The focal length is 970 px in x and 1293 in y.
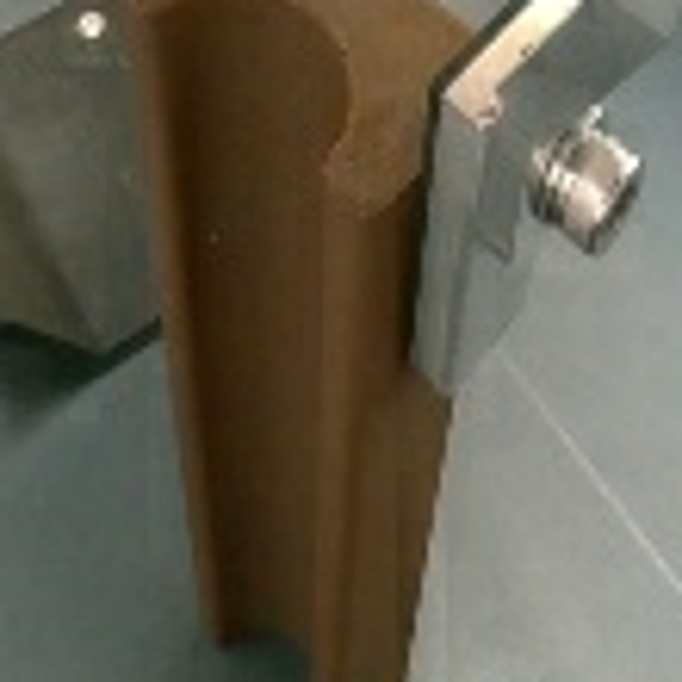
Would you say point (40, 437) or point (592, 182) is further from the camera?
point (40, 437)

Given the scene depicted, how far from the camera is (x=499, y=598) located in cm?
25.4

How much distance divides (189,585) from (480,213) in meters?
0.163

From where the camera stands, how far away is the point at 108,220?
30.4 centimetres

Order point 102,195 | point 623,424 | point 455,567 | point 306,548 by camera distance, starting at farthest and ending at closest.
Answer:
point 102,195, point 623,424, point 455,567, point 306,548

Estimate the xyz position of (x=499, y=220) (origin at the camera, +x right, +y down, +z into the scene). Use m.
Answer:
(0.018, -0.010, 0.114)

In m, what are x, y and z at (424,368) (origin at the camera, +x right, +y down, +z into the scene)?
(0.012, 0.003, 0.136)

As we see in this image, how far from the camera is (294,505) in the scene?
20.1 cm

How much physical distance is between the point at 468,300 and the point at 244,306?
5.9 cm

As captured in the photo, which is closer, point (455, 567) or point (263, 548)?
point (263, 548)

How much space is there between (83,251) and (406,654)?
14.4cm

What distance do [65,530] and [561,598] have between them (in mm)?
133

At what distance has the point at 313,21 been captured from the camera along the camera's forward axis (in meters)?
0.130

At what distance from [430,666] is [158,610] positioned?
0.071 meters

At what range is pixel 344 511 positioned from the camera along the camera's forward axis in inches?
5.92

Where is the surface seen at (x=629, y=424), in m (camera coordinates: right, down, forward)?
(0.082, 0.018, 0.281)

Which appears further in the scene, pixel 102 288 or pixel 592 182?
pixel 102 288

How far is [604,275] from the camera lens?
307 mm

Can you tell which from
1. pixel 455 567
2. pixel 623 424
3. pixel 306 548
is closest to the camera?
pixel 306 548

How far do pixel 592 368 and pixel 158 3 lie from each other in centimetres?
19.0

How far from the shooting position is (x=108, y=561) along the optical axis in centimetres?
25.6

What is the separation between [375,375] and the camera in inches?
5.22

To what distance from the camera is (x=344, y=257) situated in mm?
116
